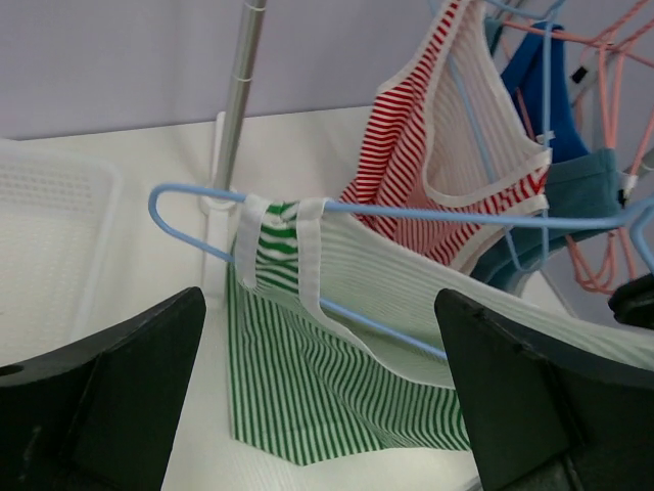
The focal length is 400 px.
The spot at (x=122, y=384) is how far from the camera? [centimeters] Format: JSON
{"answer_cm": 9.1}
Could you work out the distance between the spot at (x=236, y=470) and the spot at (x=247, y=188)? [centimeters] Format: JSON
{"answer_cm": 42.2}
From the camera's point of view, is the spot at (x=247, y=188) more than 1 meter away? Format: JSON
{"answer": false}
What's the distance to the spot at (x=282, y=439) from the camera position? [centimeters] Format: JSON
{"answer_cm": 50.0}
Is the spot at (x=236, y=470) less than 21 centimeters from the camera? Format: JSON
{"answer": false}
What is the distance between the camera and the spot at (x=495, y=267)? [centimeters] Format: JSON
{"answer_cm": 43.6}
